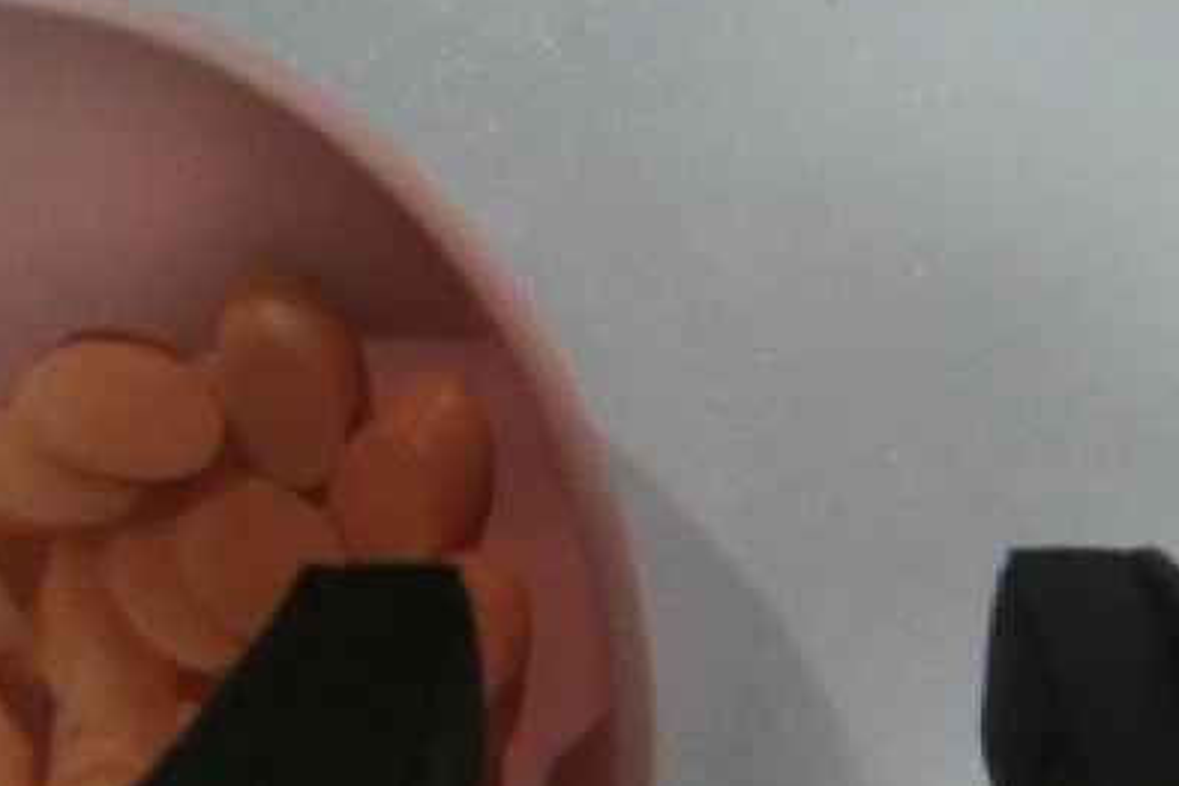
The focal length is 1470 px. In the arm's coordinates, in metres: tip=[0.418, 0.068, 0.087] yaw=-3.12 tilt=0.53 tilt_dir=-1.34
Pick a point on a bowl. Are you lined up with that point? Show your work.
Bowl: at (1, 163)
Where the gripper would land: (798, 608)
Error right in the picture ≈ -0.080 m
Error up in the picture ≈ 0.051 m
Picture right, in the arm's axes = (cos(yaw), sin(yaw)) = (cos(-3.12), sin(-3.12)) = (-1.000, -0.022)
Picture up, in the arm's axes = (-sin(yaw), cos(yaw)) = (0.022, -1.000)
Move = error right · picture right + error up · picture up = -0.080 · (-1.000, -0.022) + 0.051 · (0.022, -1.000) = (0.081, -0.049) m
Target = tip + move = (0.418, 0.068) + (0.081, -0.049) = (0.499, 0.019) m
Length of the move = √(0.081² + (-0.049)²) = 0.095 m
Lined up (within 0.02 m)? 0.095 ≥ 0.02, so no
